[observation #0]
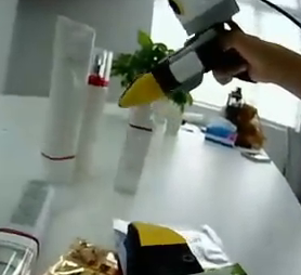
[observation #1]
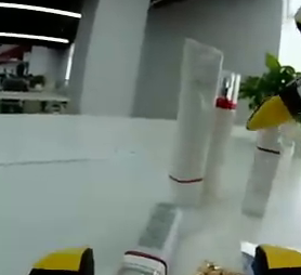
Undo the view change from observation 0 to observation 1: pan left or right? Right.
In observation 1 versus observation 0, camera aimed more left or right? Left.
